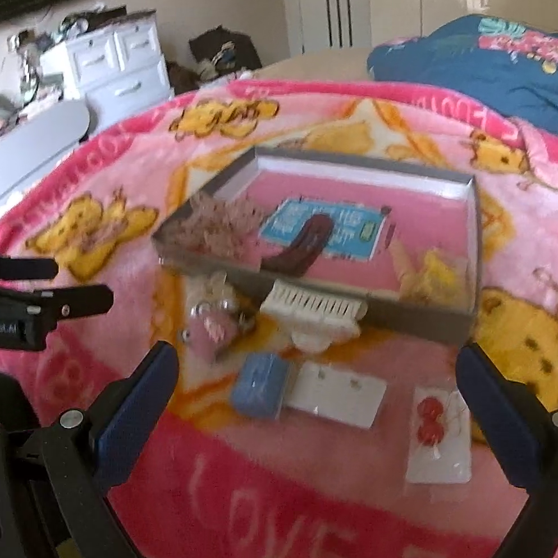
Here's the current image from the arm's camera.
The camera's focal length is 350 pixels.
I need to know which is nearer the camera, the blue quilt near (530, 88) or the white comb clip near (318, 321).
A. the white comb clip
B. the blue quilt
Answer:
A.
